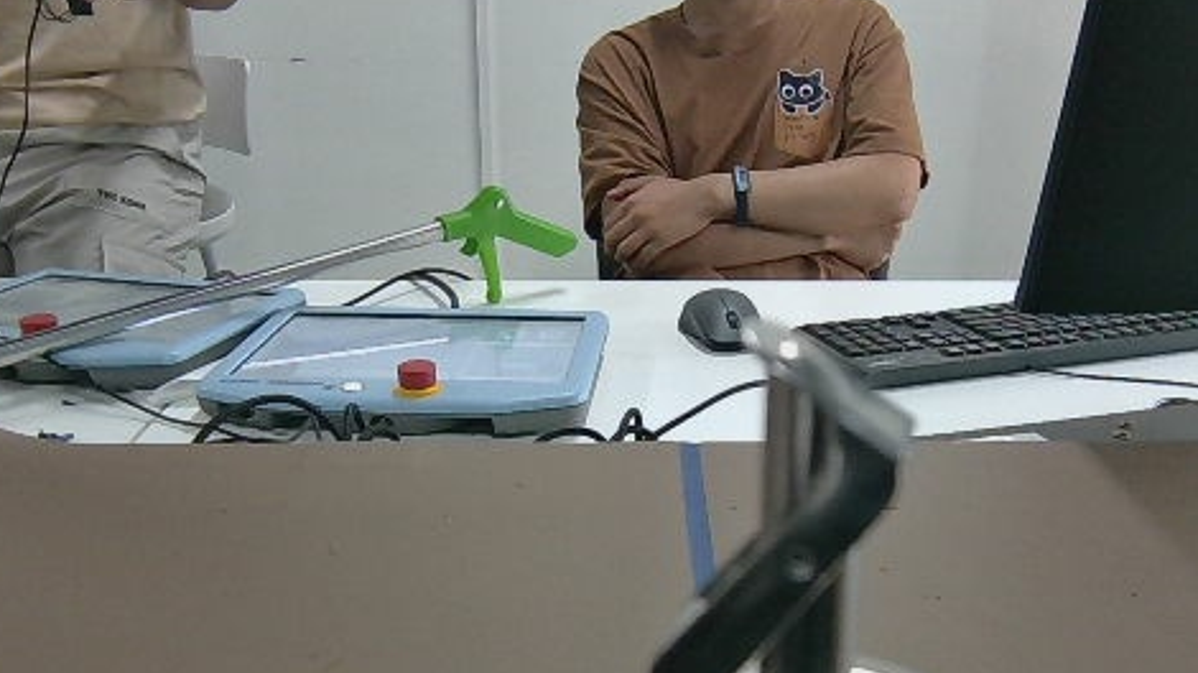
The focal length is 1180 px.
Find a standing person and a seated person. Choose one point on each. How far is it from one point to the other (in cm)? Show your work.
Standing person: at (54, 47), depth ≈ 150.0 cm
Seated person: at (750, 126), depth ≈ 150.4 cm
Gap across the image ≈ 89.3 cm
Depth gap = 150.4 − 150.0 = 0.4 cm
Straight-line distance = √(gap across the image² + depth gap²) = √(89.3² + 0.4²) = 89.3 cm
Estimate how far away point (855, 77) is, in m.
1.494
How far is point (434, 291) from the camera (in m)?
1.175
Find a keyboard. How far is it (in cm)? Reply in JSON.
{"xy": [1041, 335], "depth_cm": 107.1}
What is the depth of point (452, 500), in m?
0.548
